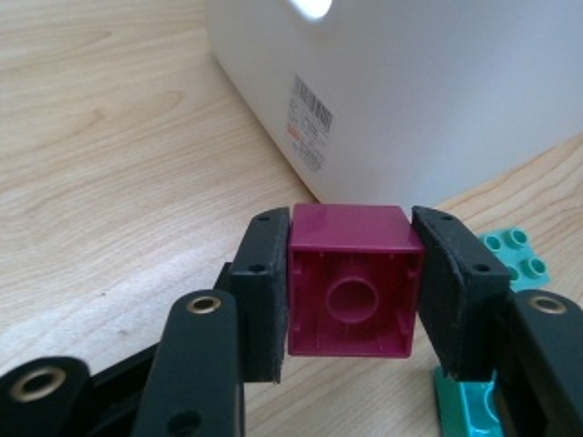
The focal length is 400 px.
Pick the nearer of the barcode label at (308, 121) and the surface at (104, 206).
the barcode label at (308, 121)

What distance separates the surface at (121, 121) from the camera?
21 cm

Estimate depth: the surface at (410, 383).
16 cm

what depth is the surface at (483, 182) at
22 cm

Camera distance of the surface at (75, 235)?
17 cm

